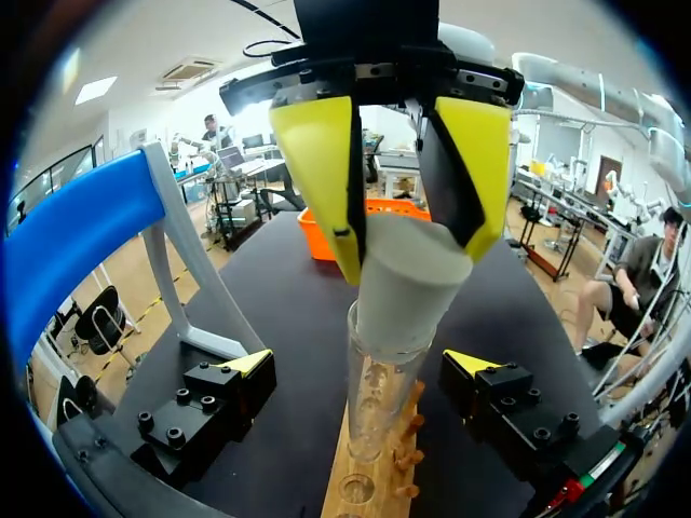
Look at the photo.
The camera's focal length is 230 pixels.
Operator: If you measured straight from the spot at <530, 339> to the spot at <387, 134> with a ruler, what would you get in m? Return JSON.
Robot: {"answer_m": 4.990}
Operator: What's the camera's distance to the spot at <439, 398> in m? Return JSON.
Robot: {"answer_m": 0.224}
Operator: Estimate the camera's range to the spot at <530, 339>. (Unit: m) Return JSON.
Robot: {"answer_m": 0.279}
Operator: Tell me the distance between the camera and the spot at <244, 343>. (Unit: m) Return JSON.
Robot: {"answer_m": 0.222}
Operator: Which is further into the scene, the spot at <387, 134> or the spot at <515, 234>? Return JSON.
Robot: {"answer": "spot at <387, 134>"}
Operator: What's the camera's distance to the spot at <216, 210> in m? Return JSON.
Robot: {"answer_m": 1.816}
